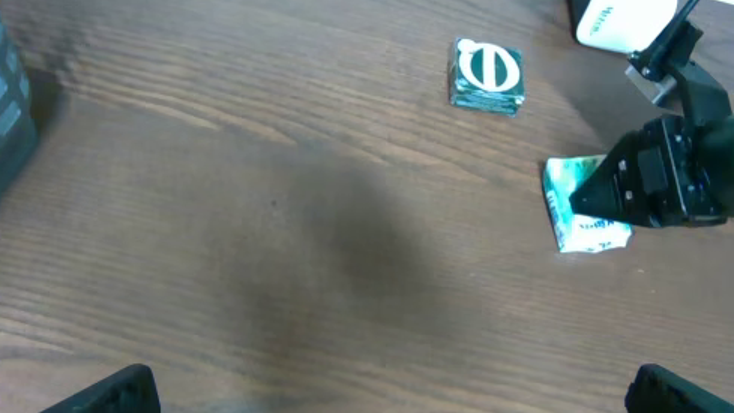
**is the camera less than 92 centimetres away from the spot at (x=586, y=23)
Write 1 for yes and 0 for no.**
1

**is the camera less than 20 centimetres away from the spot at (x=204, y=299)
Write 1 for yes and 0 for no.**
0

**is the camera less than 70 centimetres away from the spot at (x=571, y=173)
Write 1 for yes and 0 for no.**
1

